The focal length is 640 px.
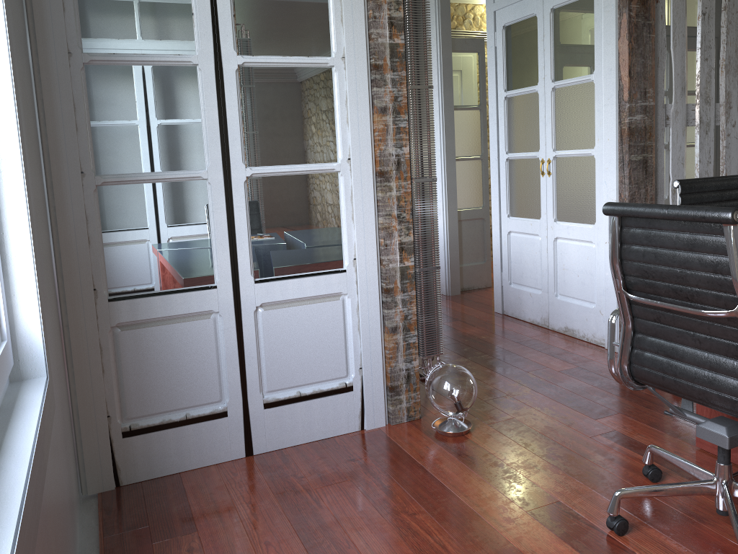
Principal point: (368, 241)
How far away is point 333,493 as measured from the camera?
7.56 ft

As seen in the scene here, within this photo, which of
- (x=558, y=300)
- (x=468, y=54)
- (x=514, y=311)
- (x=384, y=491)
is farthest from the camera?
(x=468, y=54)

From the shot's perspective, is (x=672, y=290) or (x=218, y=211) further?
(x=218, y=211)

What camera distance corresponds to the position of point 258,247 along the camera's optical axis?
8.48 feet

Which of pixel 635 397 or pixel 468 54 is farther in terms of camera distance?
pixel 468 54

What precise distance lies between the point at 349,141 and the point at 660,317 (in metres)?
1.39

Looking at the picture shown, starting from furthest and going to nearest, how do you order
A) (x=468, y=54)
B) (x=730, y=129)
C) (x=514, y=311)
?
(x=468, y=54)
(x=514, y=311)
(x=730, y=129)

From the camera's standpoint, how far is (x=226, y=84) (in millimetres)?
2460

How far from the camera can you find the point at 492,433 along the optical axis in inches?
108

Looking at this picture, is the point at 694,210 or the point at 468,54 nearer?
the point at 694,210

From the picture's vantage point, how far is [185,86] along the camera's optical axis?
7.92 ft

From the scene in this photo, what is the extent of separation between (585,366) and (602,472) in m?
1.22

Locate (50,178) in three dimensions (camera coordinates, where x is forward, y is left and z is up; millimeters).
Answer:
(2247, 1121, 221)

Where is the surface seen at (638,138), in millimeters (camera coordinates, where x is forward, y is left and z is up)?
(3176, -1340, 509)

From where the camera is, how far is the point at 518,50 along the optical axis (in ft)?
14.2

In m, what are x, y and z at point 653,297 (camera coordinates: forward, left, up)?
(1.88, -0.84, -0.17)

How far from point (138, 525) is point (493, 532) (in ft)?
3.88

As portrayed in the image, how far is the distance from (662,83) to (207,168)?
91.6 inches

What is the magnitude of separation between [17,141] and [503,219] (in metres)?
3.60

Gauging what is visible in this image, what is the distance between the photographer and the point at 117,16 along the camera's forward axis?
2299 millimetres

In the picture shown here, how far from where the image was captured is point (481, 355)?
380cm

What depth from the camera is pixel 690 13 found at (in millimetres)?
6433

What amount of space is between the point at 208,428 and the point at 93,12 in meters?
1.62
